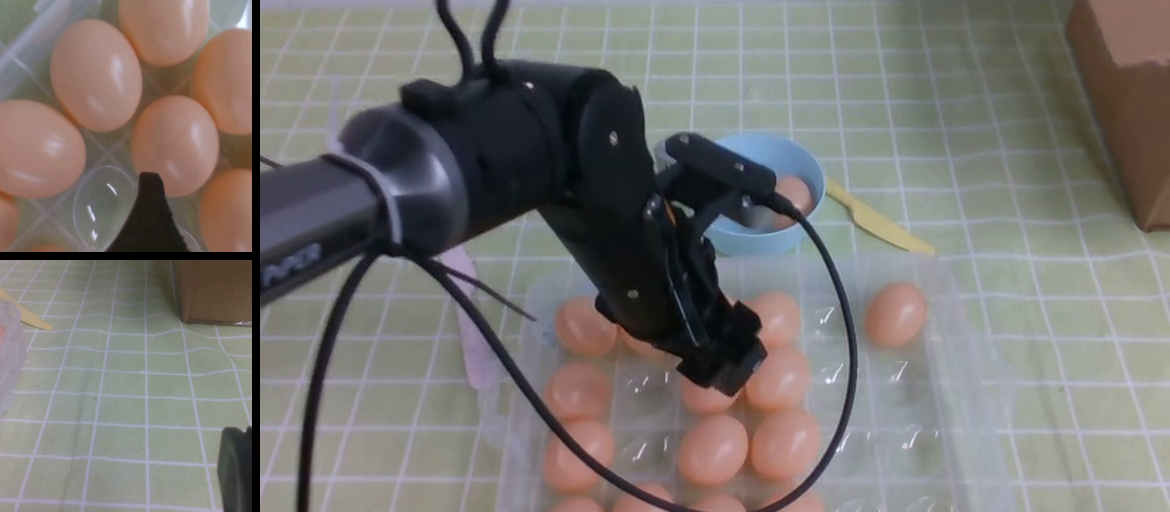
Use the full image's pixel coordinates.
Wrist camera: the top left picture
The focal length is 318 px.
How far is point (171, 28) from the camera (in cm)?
13.9
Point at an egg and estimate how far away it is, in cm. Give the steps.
Position in the image: (175, 145)
Endpoints: (140, 116), (212, 171)
Size in pixels = √((212 - 140)² + (171 - 116)²) = 91 px
Actual size ≈ 4.4 cm
Depth = focal length · actual size / size in pixels = 318 · 4.4 / 91 = 15.4 cm
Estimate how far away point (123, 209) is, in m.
0.194
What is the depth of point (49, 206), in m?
0.189
